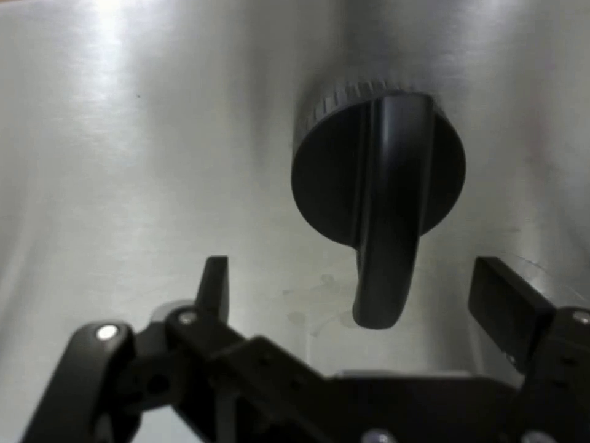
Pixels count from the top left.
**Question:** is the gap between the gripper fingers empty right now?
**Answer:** Yes, the fingers are open and not holding anything.

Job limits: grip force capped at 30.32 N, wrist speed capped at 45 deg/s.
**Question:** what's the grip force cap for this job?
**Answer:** The grip force cap is 30.32 N.

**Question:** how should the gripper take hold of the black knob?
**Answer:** Close the fingers on the two flat sides of its raised handle, then rotate it gently.

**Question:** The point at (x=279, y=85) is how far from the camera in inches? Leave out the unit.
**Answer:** 7.5

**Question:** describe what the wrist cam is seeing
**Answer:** A black rotary knob with a long raised handle sits on a shiny, silver metal surface. Black gripper fingers come in from the lower left and lower right, and there are faint smudges on the metal.

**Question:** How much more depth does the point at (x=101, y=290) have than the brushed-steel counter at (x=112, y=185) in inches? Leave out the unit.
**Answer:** 1.6

